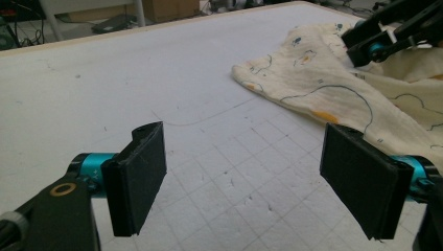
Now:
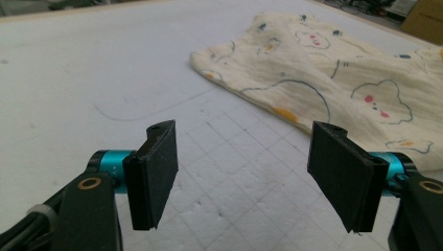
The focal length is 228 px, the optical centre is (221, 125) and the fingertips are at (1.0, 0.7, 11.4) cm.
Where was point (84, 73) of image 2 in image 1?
[141, 85]
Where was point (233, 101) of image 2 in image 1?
[273, 109]
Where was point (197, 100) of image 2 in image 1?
[241, 109]
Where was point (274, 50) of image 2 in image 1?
[310, 61]
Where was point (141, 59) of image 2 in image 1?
[188, 72]
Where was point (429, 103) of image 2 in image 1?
out of view
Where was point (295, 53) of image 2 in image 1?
[331, 62]
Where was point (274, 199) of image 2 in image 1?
[319, 197]
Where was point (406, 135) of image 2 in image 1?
out of view
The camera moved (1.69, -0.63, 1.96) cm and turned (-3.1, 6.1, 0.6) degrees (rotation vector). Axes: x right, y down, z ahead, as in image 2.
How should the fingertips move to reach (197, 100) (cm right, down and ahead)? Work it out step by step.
Match in image 1: (241, 109)
Lens distortion: small
With the camera's turn undone = (241, 109) rotated by (3.1, -6.1, -0.6) degrees = (216, 97)
Parallax in x = 216 - 197 = 19 px
Pixels from centre = 216 - 221 = -5 px
Depth = (focal length · move right - pixels from centre · move ahead) / parallax = (228 · 1.69 - (-5) · 1.96) / 19 = (385.32 - (-9.8)) / 19 = 395.12 / 19 = 20.8 cm
Right of the camera = (x - centre x) · depth / focal length = (197 - 221) · 20.8 / 228 = -2.2 cm
Down from the camera = (y - centre y) · depth / focal length = (100 - 125) · 20.8 / 228 = -2.3 cm
Offset = (right, down, depth) - fingertips = (-2.2, -2.3, 20.8) - (1.0, 0.7, 11.4) = (-3.2, -3.0, 9.4) cm
Would closing now pinch that exact spot? no
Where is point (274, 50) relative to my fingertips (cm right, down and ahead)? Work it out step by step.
Match in image 1: (310, 61)
Lens distortion: small
With the camera's turn undone = (310, 61) rotated by (3.1, -6.1, -0.6) degrees = (284, 49)
Parallax in x = 284 - 274 = 10 px
Pixels from centre = 284 - 221 = 63 px
Depth = (focal length · move right - pixels from centre · move ahead) / parallax = (228 · 1.69 - 63 · 1.96) / 10 = (385.32 - 123.48) / 10 = 261.84 / 10 = 26.2 cm
Right of the camera = (x - centre x) · depth / focal length = (274 - 221) · 26.2 / 228 = 6.1 cm
Down from the camera = (y - centre y) · depth / focal length = (50 - 125) · 26.2 / 228 = -8.6 cm
Offset = (right, down, depth) - fingertips = (6.1, -8.6, 26.2) - (1.0, 0.7, 11.4) = (5.1, -9.3, 14.8) cm
Would closing now pinch that exact spot? no
